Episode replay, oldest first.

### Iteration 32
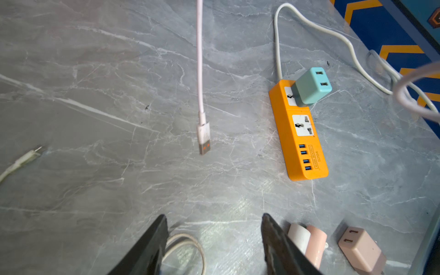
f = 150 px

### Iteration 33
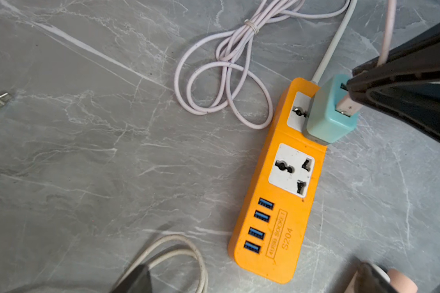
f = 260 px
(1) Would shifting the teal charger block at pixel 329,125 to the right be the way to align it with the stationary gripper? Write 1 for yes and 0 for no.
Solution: 0
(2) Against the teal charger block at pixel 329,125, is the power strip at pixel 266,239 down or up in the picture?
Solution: Down.
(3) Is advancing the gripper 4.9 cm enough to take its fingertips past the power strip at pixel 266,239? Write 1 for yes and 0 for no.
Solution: 0
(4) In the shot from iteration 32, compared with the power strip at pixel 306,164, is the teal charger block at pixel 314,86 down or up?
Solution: Up.
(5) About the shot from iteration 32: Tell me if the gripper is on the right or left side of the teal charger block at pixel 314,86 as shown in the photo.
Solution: Left.
